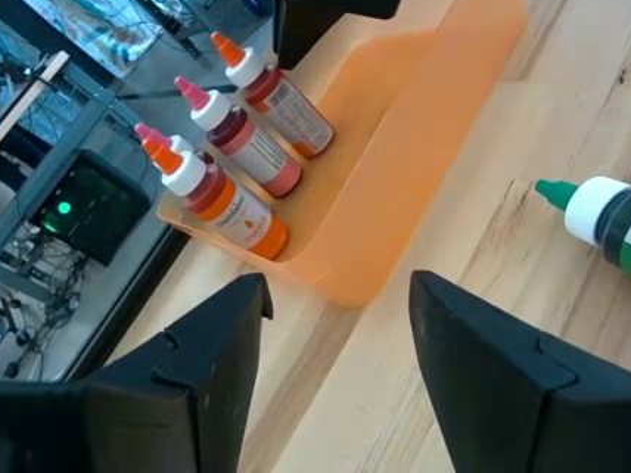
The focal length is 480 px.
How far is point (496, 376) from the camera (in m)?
0.067
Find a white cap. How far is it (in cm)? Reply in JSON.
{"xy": [602, 187], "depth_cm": 18.7}
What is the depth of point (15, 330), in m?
2.759
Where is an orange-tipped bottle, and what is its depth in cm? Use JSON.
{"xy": [224, 205], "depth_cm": 30.9}
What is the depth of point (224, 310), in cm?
8.3
